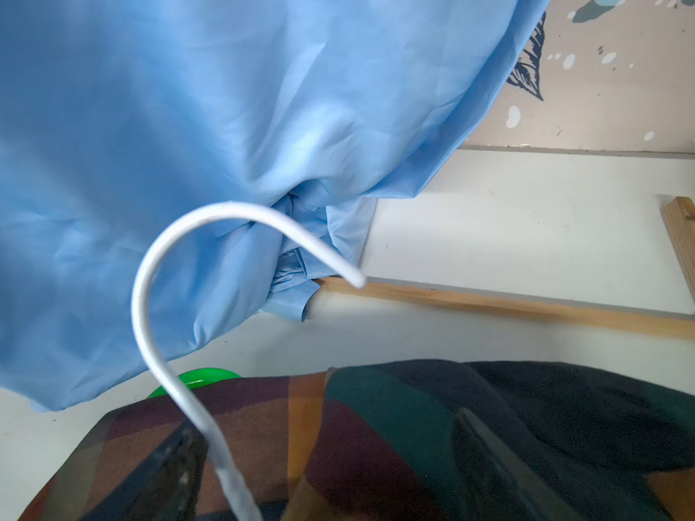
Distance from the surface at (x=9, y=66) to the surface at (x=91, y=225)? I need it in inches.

2.9 inches

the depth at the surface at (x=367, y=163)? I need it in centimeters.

24.3 centimeters

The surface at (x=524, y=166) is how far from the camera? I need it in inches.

16.1 inches

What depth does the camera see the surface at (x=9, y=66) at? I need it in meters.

0.101 meters

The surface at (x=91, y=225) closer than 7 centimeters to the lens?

no

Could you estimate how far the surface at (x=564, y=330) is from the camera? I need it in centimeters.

30.2 centimeters

